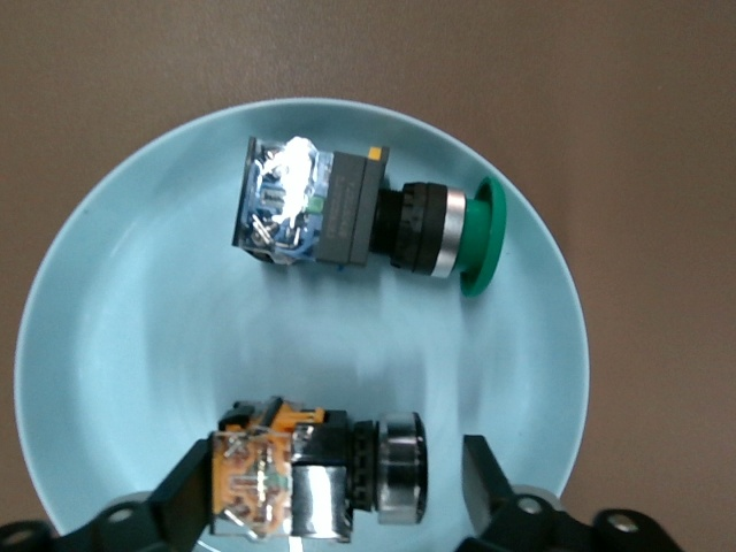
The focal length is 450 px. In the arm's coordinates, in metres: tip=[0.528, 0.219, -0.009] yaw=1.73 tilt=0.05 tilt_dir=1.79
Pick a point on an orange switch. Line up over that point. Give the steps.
Orange switch: pixel (311, 478)
Spot straight below the gripper: (343, 449)
Error right in the image: about -0.009 m
Error up in the image: about 0.007 m (measured in the arm's xy plane; from this camera angle, the point appears below the landing spot)
Image right, in the arm's axes = (cos(yaw), sin(yaw)) = (cos(1.73), sin(1.73)) = (-0.159, 0.987)
Image up, in the arm's axes = (-sin(yaw), cos(yaw)) = (-0.987, -0.159)
Move = error right * image right + error up * image up = -0.009 * (-0.159, 0.987) + 0.007 * (-0.987, -0.159) = (-0.005, -0.010) m
Goal = tip + move = (0.528, 0.219) + (-0.005, -0.010) = (0.523, 0.209) m
Length of the move = sqrt((-0.005)^2 + (-0.010)^2) = 0.011 m
Lined up already (within 0.02 m)? 0.011 < 0.02, so yes
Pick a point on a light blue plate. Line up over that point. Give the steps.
Light blue plate: pixel (138, 323)
Spot straight below the gripper: (343, 449)
Error right in the image: about -0.071 m
Error up in the image: about 0.049 m
Image right, in the arm's axes = (cos(yaw), sin(yaw)) = (cos(1.73), sin(1.73)) = (-0.159, 0.987)
Image up, in the arm's axes = (-sin(yaw), cos(yaw)) = (-0.987, -0.159)
Move = error right * image right + error up * image up = -0.071 * (-0.159, 0.987) + 0.049 * (-0.987, -0.159) = (-0.037, -0.078) m
Goal = tip + move = (0.528, 0.219) + (-0.037, -0.078) = (0.491, 0.141) m
Length of the move = sqrt((-0.037)^2 + (-0.078)^2) = 0.086 m
Lined up already (within 0.02 m)? 0.086 >= 0.02, so no
